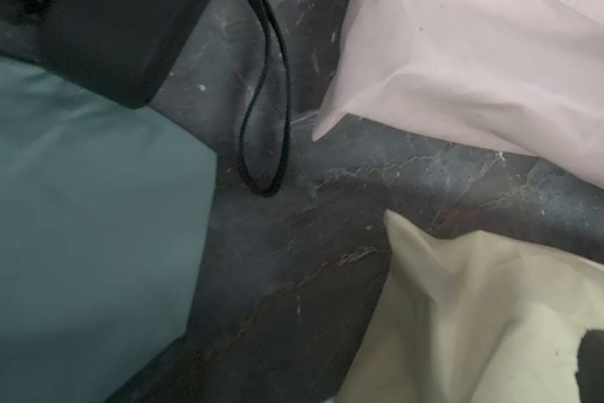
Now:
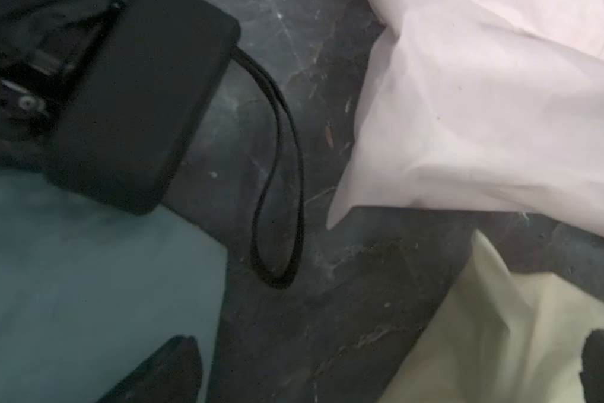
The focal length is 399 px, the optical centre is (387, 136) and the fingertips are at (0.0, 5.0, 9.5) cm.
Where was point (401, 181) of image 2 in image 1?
[385, 90]
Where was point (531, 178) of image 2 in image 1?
[506, 96]
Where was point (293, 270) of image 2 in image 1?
[278, 184]
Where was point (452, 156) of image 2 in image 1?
[432, 67]
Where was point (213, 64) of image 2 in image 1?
out of view
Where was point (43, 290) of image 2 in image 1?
[36, 166]
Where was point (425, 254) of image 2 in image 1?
[406, 183]
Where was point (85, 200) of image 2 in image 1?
[75, 89]
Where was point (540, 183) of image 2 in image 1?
[514, 102]
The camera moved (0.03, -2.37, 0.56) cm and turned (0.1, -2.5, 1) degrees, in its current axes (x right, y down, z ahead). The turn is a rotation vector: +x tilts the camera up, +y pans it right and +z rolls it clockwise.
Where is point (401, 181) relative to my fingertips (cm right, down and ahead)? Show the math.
In image 1: (385, 90)
Lens distortion: small
With the camera's turn undone = (385, 90) rotated by (-0.1, 2.5, -1) degrees = (402, 91)
Disparity in y = 91 − 181 = -90 px
Pixels from centre = 91 − 136 = -45 px
Depth = (focal length × move down − pixels from centre × move ahead) ÷ disparity = (399 × (-2.37) − (-45) × 0.56) ÷ (-90) = (-945.63 − (-25.2)) ÷ (-90) = -920.43 ÷ (-90) = 10.2 cm
Right of the camera = (x − centre x) × depth ÷ focal length = (401 − 387) × 10.2 ÷ 399 = 0.4 cm
Down from the camera = (y − centre y) × depth ÷ focal length = (181 − 136) × 10.2 ÷ 399 = 1.2 cm
Offset = (right, down, depth) − fingertips = (0.4, 1.2, 10.2) − (0.0, 5.0, 9.5) = (0.4, -3.8, 0.7) cm
Between the fingers? no
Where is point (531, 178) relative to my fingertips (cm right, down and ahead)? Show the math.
In image 1: (506, 96)
Lens distortion: small
With the camera's turn undone = (506, 96) rotated by (-0.1, 2.5, -1) degrees = (524, 94)
Disparity in y = 94 − 178 = -84 px
Pixels from centre = 94 − 136 = -42 px
Depth = (focal length × move down − pixels from centre × move ahead) ÷ disparity = (399 × (-2.37) − (-42) × 0.56) ÷ (-84) = (-945.63 − (-23.52)) ÷ (-84) = -922.11 ÷ (-84) = 11.0 cm
Right of the camera = (x − centre x) × depth ÷ focal length = (531 − 387) × 11.0 ÷ 399 = 4.0 cm
Down from the camera = (y − centre y) × depth ÷ focal length = (178 − 136) × 11.0 ÷ 399 = 1.2 cm
Offset = (right, down, depth) − fingertips = (4.0, 1.2, 11.0) − (0.0, 5.0, 9.5) = (4.0, -3.8, 1.5) cm
Between the fingers? no
